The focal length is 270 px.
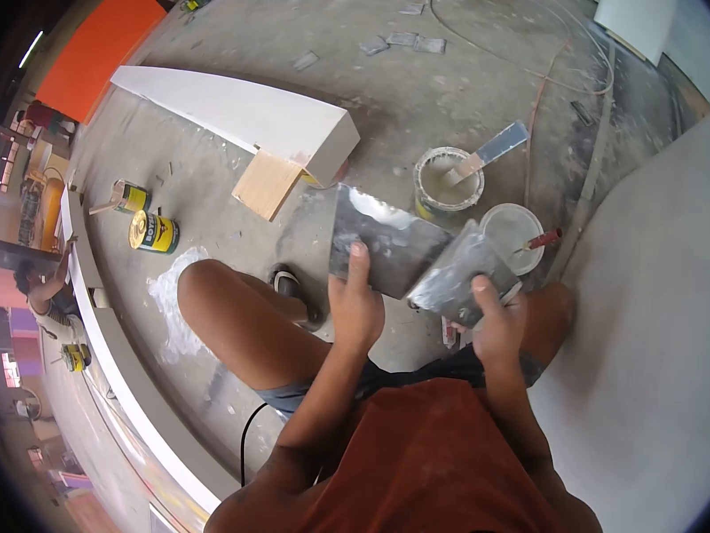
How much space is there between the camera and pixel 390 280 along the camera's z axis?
0.31 m

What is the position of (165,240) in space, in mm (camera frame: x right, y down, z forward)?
(-810, -99, 950)

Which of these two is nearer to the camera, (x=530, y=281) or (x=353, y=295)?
(x=353, y=295)

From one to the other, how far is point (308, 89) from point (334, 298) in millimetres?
993

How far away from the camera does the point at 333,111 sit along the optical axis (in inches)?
23.82

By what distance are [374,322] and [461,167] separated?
0.47m

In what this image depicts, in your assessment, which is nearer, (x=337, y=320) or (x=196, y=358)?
(x=337, y=320)

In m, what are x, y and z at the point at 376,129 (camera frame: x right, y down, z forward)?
(0.070, -0.467, 0.845)

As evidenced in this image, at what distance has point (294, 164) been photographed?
0.63 metres

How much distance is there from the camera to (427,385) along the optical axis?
397 mm

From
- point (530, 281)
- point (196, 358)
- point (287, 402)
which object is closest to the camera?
point (287, 402)

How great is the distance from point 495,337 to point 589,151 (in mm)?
904

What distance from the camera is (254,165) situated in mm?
676

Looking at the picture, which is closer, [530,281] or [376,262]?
[376,262]

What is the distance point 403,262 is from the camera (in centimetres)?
30.7

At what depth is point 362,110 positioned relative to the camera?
86.0 centimetres

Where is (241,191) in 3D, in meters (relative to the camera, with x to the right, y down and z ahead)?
(-0.310, -0.199, 0.677)

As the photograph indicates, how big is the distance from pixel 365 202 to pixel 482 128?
72.9 centimetres

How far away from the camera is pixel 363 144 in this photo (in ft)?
2.81

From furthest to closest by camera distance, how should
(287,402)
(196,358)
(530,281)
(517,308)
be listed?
(196,358) > (530,281) > (287,402) > (517,308)

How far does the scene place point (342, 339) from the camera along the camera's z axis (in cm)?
31.2

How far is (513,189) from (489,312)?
0.62 meters

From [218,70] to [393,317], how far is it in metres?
1.66
